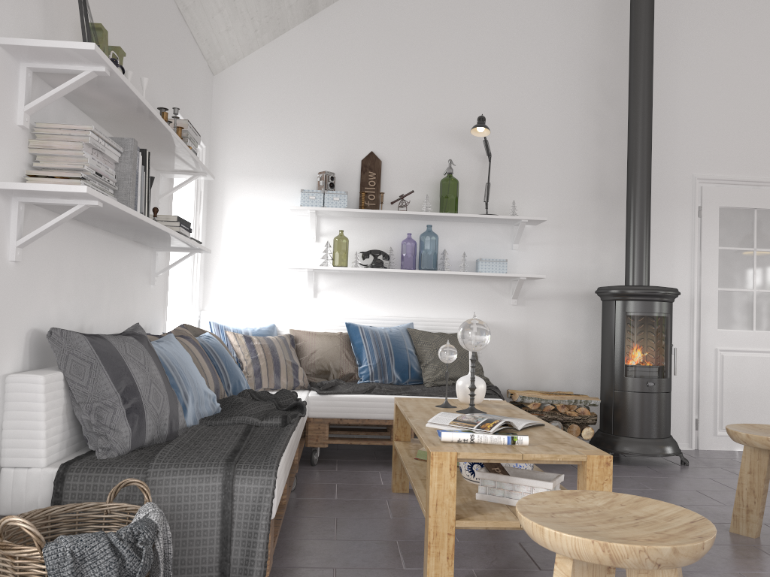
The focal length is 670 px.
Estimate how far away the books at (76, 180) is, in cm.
222.2
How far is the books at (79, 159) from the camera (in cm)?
223.6
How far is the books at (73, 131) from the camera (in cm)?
223.0
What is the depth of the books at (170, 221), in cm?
323.6
